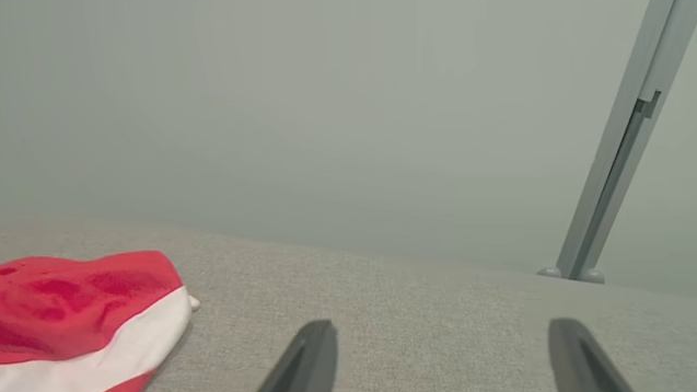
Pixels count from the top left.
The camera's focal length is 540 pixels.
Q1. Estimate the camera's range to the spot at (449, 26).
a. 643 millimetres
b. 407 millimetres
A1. a

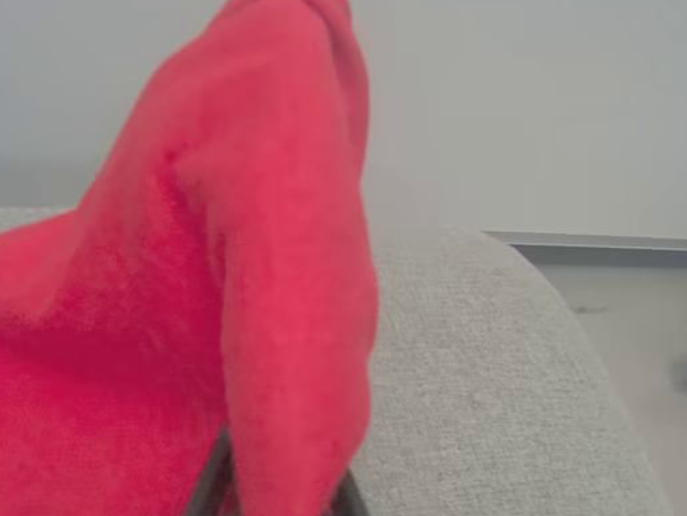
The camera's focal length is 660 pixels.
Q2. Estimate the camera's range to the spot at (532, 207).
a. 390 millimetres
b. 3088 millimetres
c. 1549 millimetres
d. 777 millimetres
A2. d

